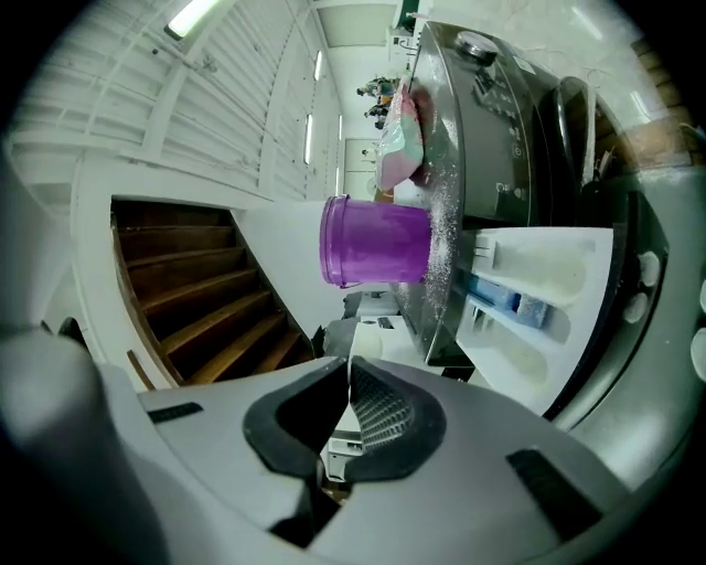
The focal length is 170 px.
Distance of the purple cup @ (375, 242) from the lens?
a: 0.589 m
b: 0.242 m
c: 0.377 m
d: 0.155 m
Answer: b
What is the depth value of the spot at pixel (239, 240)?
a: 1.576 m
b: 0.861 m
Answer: a
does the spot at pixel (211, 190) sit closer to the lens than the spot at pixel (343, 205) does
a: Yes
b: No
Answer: b
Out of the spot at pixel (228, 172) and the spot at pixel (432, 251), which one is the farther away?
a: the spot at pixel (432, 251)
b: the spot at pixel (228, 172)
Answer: b
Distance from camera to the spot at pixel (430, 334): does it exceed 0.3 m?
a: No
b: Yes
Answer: a
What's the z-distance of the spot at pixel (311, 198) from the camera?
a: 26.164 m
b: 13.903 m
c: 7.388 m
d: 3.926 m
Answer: d
